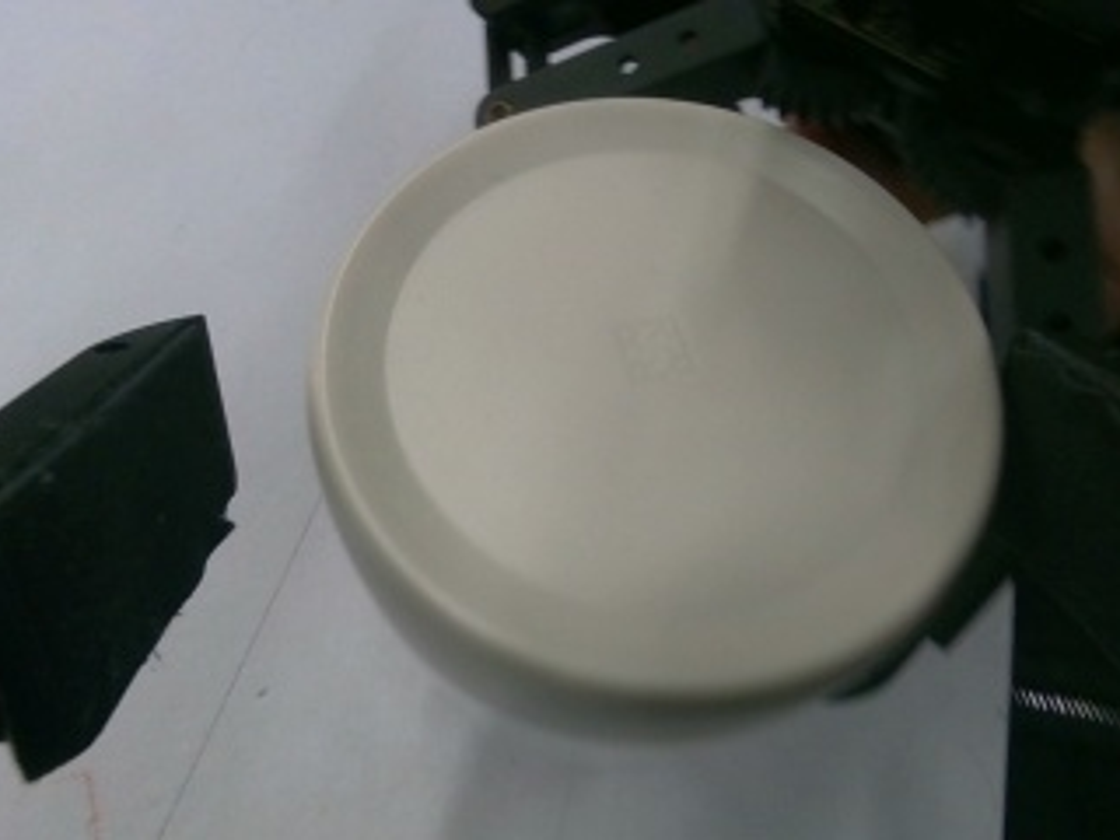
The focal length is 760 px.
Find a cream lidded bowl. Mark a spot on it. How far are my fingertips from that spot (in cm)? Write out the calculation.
Where the fingertips would meet: at (590, 387), depth ≈ 10.8 cm
Cream lidded bowl: at (656, 400), depth ≈ 8.6 cm
Forward = object depth − fingertip depth = 8.6 − 10.8 = -2.2 cm
Right of the fingertips ≈ 0.7 cm
Down from the fingertips ≈ 0.2 cm
Total distance = √(forward² + right² + down²) = √((-2.2)² + 0.7² + 0.2²) = 2.3 cm
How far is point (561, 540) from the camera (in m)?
0.081
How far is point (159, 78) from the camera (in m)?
0.289
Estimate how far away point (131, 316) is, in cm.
24.4
